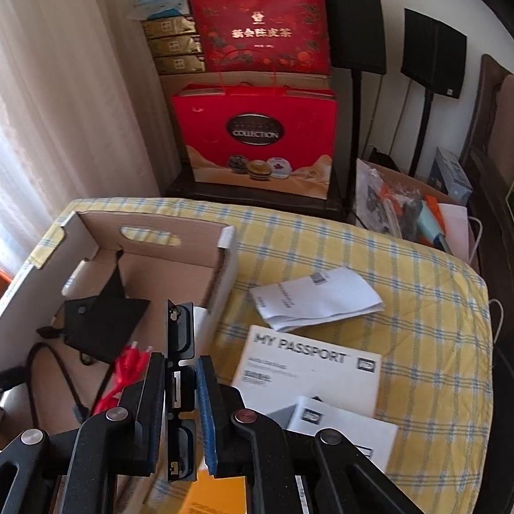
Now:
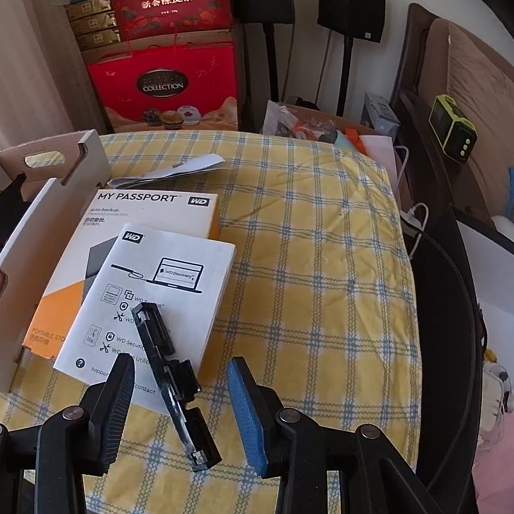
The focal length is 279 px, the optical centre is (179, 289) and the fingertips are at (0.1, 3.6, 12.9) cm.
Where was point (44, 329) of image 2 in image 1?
[209, 505]
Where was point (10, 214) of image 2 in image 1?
[116, 320]
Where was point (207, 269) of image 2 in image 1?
[376, 452]
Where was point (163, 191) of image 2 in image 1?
[331, 345]
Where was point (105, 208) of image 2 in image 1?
[269, 360]
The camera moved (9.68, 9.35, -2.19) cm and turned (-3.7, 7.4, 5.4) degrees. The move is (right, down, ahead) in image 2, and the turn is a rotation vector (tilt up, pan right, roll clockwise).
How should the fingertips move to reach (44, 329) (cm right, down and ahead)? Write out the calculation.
Same point in image 1: (209, 505)
Lens distortion: too large to triangulate
Depth by eye: about 15.9 cm
Right of the camera: about -8.4 cm
Down from the camera: about 2.5 cm
From the fingertips = (right, down, depth) - fingertips = (-8.4, 2.5, 15.9) - (0.1, 3.6, 12.9) = (-8.5, -1.1, 3.0) cm
Between the fingers? no
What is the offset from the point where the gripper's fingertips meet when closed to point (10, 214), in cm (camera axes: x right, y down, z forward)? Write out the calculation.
Same point in image 1: (116, 320)
Lens distortion: too large to triangulate
Depth by eye: about 23.9 cm
Right of the camera: about -17.2 cm
Down from the camera: about -7.6 cm
From the fingertips = (right, down, depth) - fingertips = (-17.2, -7.6, 23.9) - (0.1, 3.6, 12.9) = (-17.3, -11.2, 11.0) cm
Between the fingers? no
